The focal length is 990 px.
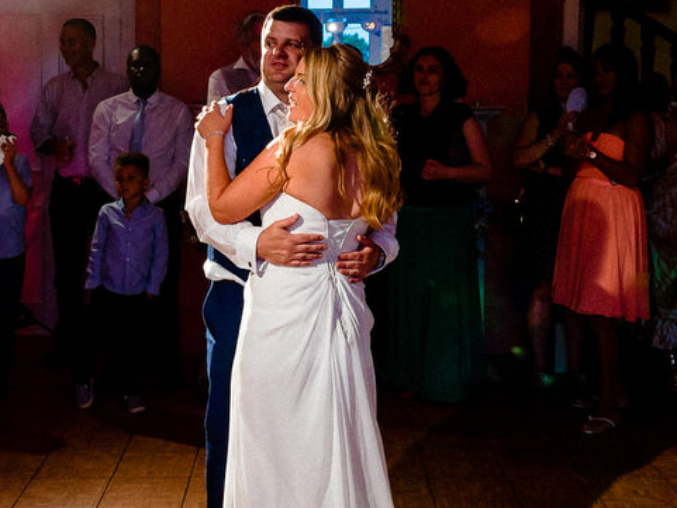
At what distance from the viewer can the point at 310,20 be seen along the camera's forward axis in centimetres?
278

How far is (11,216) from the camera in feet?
16.2

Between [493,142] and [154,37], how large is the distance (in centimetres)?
223

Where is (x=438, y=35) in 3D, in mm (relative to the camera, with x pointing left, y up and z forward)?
(-588, 1329, 6105)

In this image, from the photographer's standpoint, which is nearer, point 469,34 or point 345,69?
point 345,69

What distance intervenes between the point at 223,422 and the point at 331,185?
32.3 inches

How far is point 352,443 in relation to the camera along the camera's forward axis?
2672 mm

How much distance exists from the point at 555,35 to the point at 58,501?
4.36 metres

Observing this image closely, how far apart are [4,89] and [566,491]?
4.19 metres

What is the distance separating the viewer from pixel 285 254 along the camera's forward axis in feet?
8.41

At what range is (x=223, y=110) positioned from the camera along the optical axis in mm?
2668

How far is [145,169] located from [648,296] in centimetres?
253

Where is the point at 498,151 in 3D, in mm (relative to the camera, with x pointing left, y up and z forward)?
(-939, 628, 6171)

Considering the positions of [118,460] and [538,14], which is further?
[538,14]

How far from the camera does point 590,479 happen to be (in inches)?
169

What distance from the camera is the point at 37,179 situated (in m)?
6.09

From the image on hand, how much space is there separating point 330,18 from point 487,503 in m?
3.23

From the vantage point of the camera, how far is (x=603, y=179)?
5001mm

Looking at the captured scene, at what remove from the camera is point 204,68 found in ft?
19.5

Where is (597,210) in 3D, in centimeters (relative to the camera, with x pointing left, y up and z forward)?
(-121, 22, 500)

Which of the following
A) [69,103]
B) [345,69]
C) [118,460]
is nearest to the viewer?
[345,69]

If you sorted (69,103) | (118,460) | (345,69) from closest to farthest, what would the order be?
(345,69) < (118,460) < (69,103)
